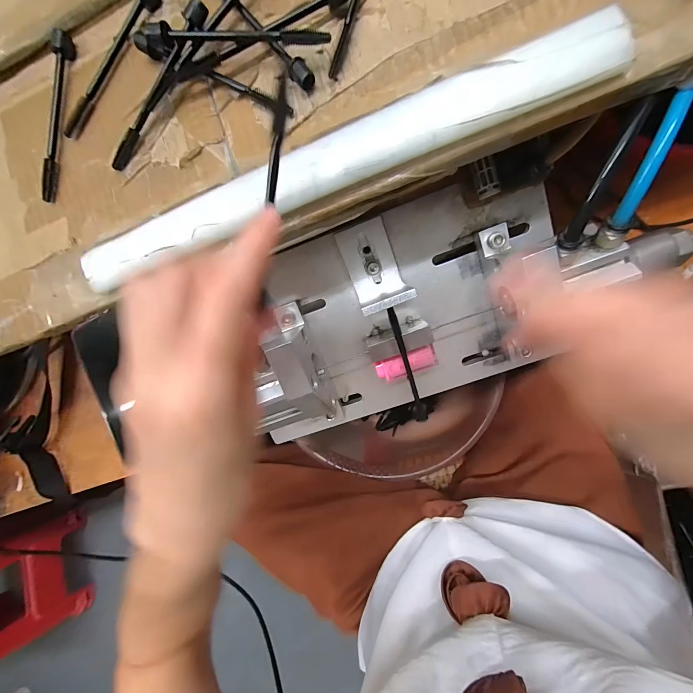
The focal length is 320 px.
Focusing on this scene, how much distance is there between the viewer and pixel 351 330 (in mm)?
270

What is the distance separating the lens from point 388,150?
154 mm

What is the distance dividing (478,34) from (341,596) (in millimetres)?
515

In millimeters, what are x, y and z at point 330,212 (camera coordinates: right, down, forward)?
(-9, -73, 173)

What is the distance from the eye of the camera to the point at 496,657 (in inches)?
8.52

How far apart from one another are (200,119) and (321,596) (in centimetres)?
48.6

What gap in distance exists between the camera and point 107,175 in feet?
0.65

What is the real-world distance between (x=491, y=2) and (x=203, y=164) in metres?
0.17

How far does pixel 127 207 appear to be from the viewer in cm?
19.3

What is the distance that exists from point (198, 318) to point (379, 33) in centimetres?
17.7

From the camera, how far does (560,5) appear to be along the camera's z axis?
0.15 m

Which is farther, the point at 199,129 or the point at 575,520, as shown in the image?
the point at 575,520

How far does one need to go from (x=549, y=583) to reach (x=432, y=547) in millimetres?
105

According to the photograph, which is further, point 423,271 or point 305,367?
point 423,271

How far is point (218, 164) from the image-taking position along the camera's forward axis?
182mm

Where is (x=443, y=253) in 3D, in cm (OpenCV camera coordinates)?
(7.6, -7.3, 25.1)

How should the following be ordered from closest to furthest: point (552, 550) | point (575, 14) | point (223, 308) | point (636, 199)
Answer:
1. point (223, 308)
2. point (575, 14)
3. point (636, 199)
4. point (552, 550)

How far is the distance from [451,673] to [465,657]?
14mm

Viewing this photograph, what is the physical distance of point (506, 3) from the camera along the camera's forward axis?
0.505 ft

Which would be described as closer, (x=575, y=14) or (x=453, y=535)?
(x=575, y=14)

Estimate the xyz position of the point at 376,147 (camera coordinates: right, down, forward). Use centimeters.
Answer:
(1.5, -9.7, 15.4)

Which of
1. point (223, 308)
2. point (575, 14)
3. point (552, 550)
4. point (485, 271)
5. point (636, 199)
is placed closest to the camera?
point (223, 308)

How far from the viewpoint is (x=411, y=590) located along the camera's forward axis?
1.040 feet
